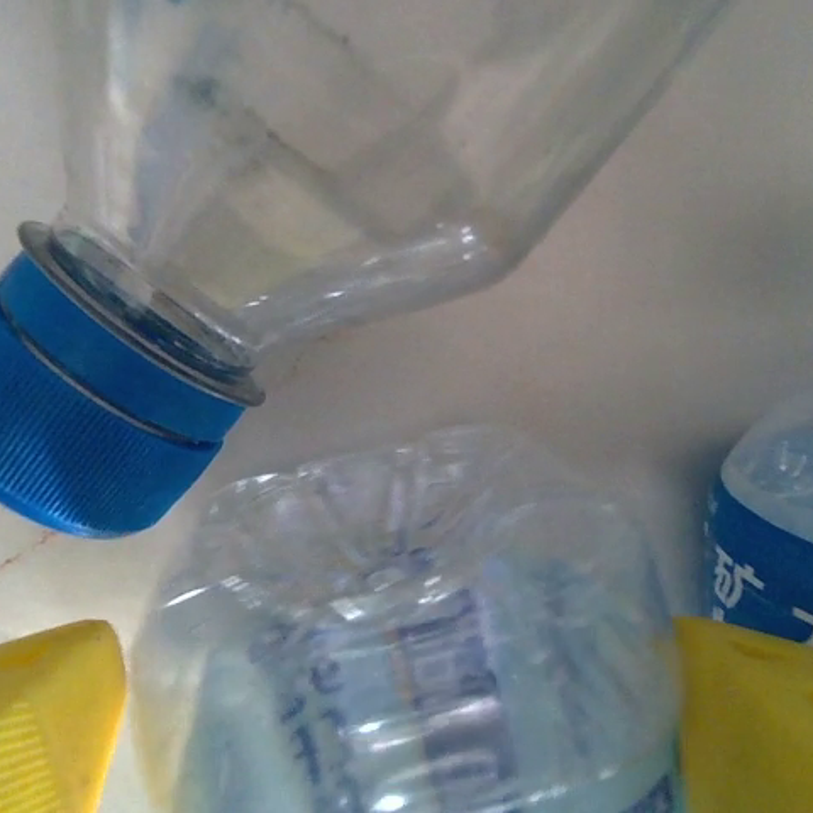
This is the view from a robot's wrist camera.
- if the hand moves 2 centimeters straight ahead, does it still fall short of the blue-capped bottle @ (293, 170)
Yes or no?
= Yes
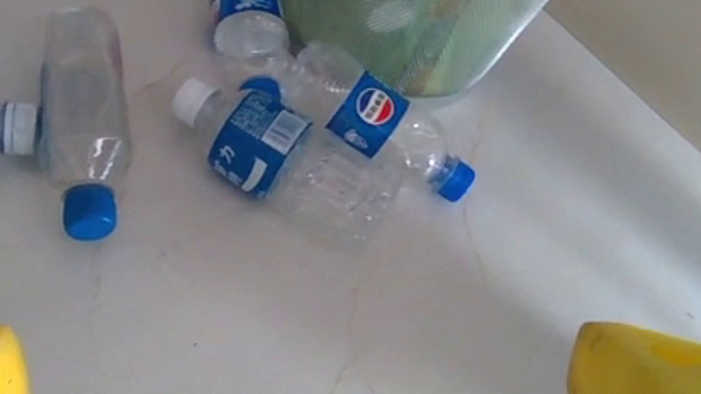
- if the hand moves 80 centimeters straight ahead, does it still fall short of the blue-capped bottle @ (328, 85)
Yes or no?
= No
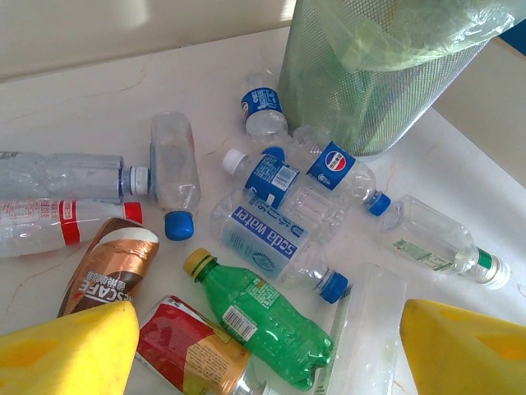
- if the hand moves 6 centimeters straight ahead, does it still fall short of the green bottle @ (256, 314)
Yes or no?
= Yes
